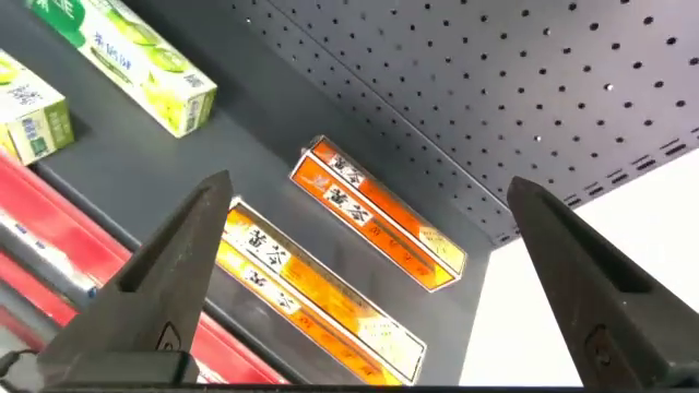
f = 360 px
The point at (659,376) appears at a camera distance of six centimetres.
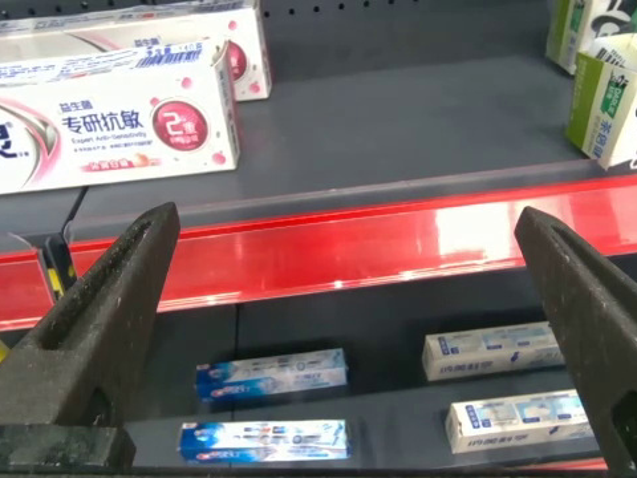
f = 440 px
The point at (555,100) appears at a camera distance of twenty-eight centimetres.
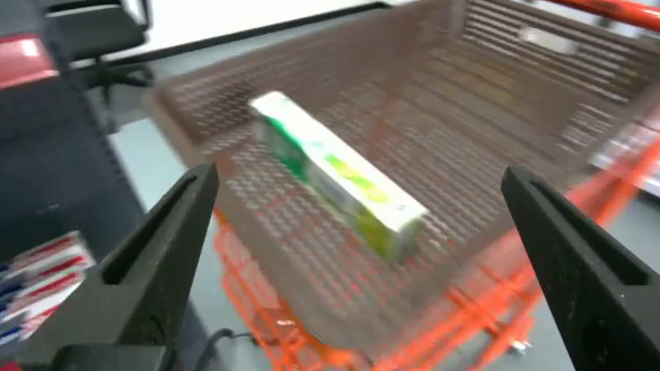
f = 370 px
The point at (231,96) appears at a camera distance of forty-one centimetres.
